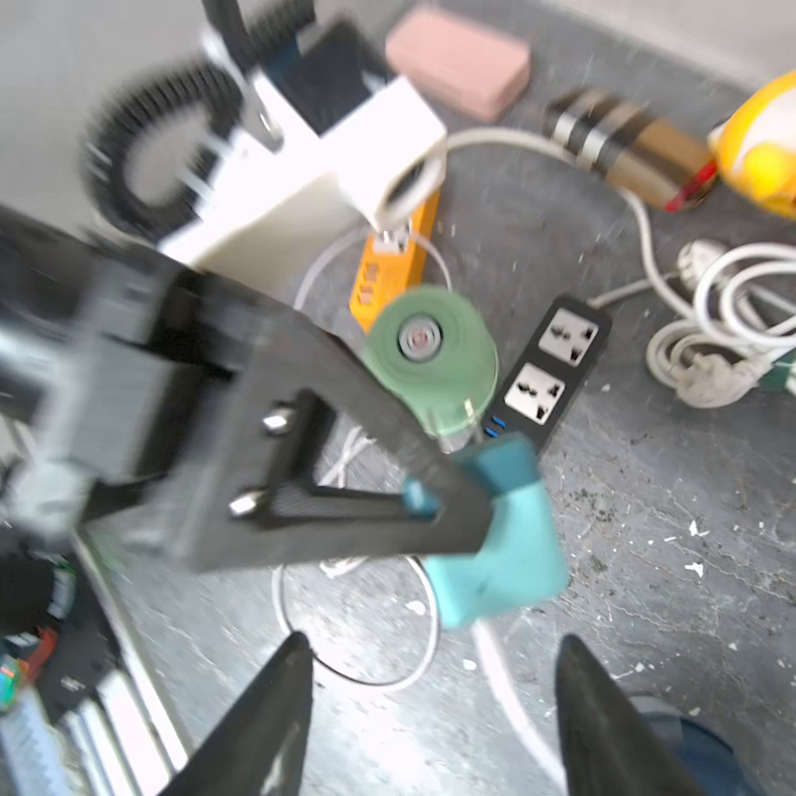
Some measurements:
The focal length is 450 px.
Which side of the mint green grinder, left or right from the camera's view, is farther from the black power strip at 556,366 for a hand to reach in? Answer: left
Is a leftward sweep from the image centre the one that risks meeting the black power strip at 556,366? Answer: no
